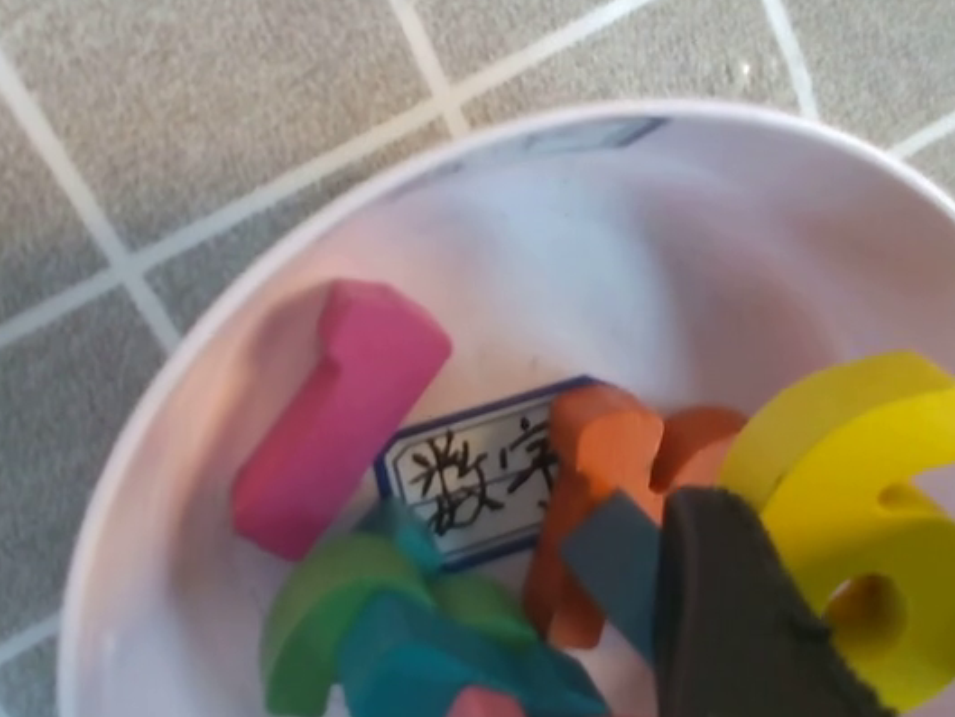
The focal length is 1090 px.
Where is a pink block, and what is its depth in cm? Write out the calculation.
Position in the image: (333, 410)
Opposite edges: (241, 535), (405, 298)
Apparent size = √((405 − 241)² + (535 − 298)²) = 288 px
Physical size ≈ 3.8 cm
Depth = focal length × physical size / apparent size = 1090 × 3.8 / 288 = 14.4 cm
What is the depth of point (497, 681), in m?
0.130
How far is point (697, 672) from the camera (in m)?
0.076
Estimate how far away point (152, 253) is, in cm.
14.5
